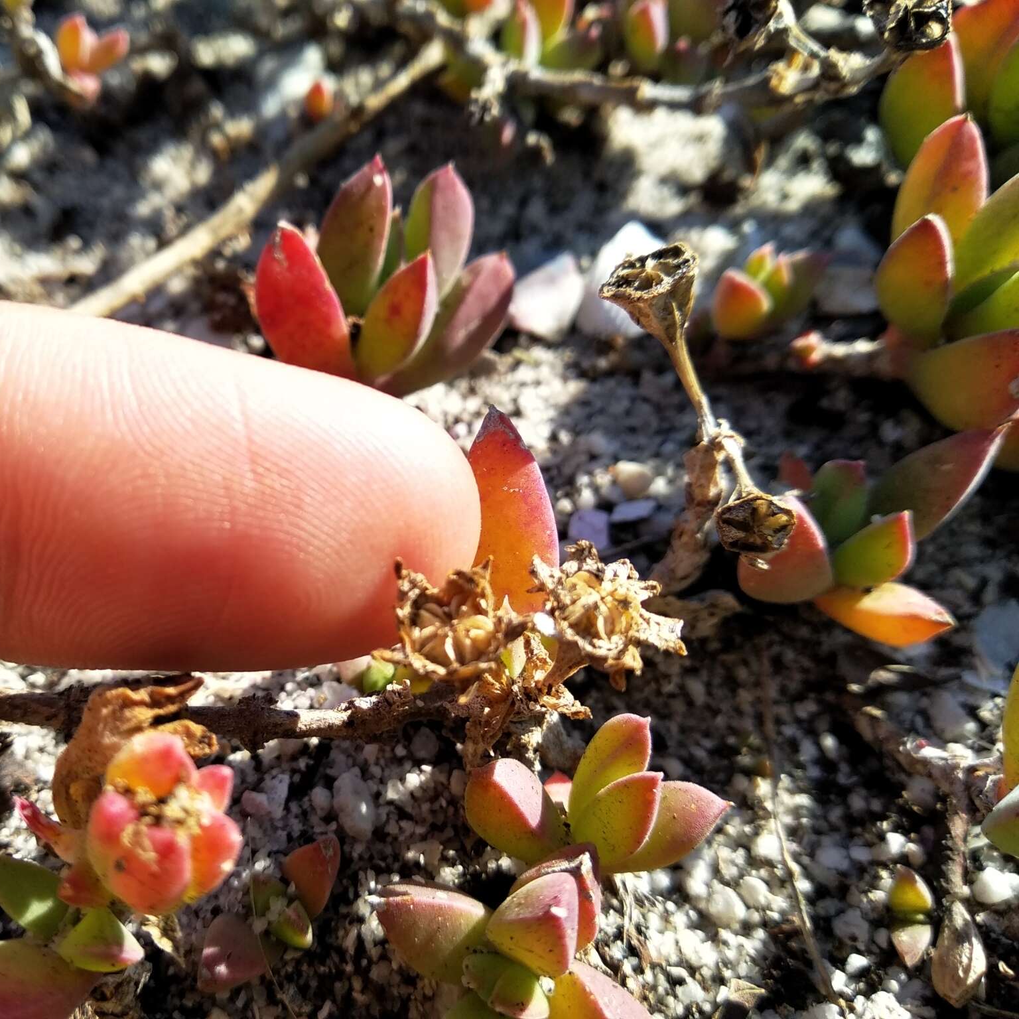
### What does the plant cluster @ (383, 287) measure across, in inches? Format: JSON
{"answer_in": 0.5}

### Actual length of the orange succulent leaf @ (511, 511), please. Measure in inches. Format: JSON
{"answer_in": 0.4}

